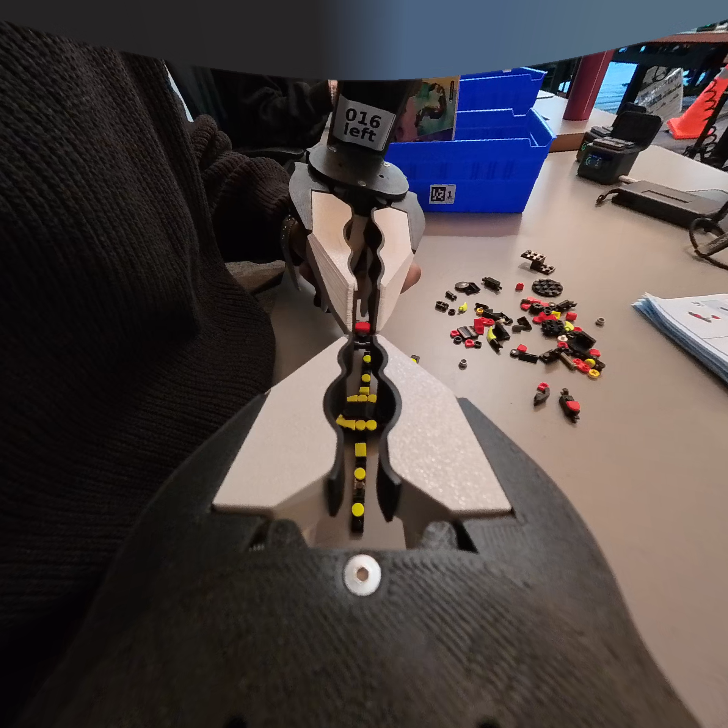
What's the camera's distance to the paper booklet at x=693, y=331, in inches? The paper booklet at x=693, y=331 sits 11.0 inches from the camera.
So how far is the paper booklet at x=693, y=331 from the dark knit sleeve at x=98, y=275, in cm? In the real scene, the paper booklet at x=693, y=331 and the dark knit sleeve at x=98, y=275 are separated by 45.3 centimetres, point to point.
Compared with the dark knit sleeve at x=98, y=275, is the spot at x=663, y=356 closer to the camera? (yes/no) no
